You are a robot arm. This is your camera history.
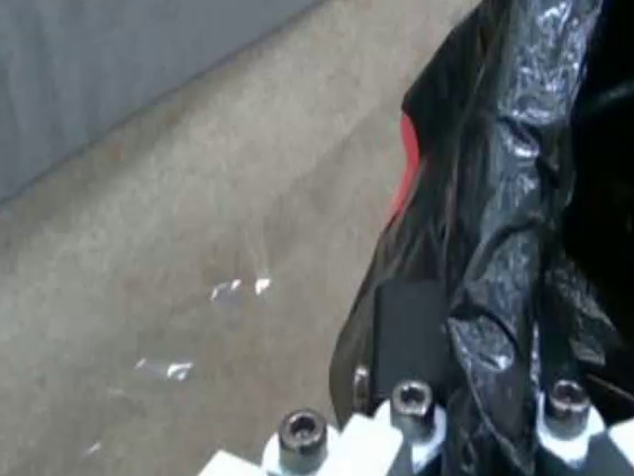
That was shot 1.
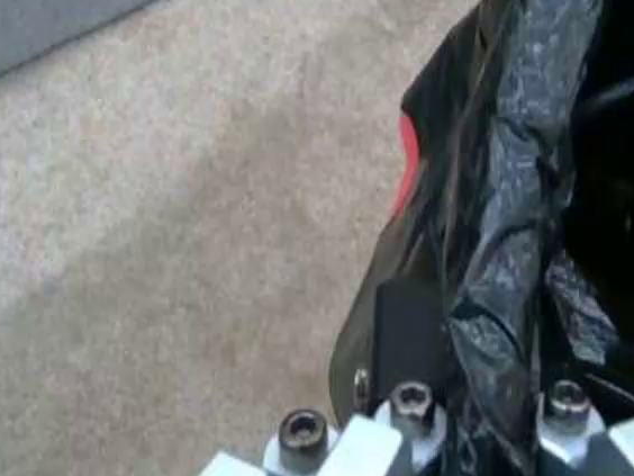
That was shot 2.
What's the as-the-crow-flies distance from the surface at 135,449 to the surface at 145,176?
170 millimeters

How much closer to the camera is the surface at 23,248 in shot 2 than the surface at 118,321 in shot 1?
67 millimeters

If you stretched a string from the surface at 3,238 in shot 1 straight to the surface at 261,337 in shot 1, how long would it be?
220 millimeters

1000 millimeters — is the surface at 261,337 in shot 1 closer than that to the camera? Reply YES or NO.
YES

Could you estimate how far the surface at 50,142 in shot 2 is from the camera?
463 millimeters

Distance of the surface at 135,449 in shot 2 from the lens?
371 millimeters

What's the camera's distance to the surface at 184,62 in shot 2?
530 millimeters

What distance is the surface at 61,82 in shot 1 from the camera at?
481 millimeters

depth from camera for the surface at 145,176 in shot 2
467 millimeters

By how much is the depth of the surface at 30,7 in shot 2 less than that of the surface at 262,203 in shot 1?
113 millimeters

